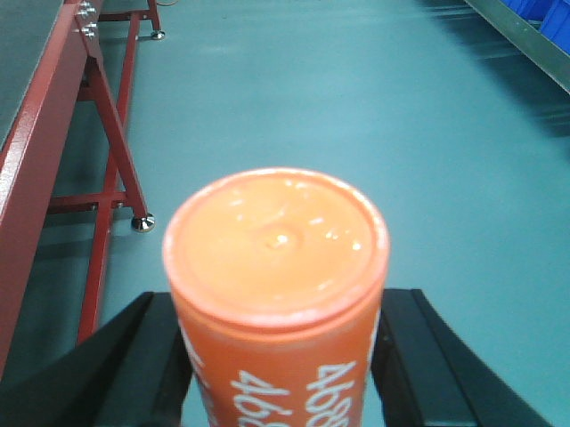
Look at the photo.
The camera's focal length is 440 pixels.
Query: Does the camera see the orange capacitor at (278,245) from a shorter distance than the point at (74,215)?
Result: Yes.
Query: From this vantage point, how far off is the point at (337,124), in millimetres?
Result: Roughly 1876mm from the viewpoint.
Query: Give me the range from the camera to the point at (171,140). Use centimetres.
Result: Depth: 176.9cm.
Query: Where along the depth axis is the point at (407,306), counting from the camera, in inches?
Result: I'd estimate 4.6in.
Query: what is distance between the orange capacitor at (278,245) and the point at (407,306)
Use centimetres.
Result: It comes to 4.0cm.
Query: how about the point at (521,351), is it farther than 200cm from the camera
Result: No.
